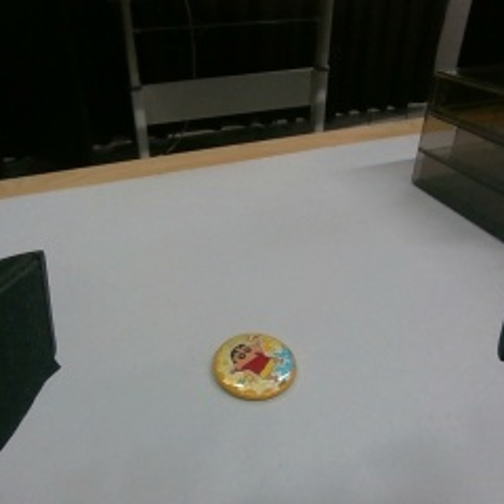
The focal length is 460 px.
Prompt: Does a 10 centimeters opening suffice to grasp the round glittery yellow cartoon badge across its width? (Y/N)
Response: Y

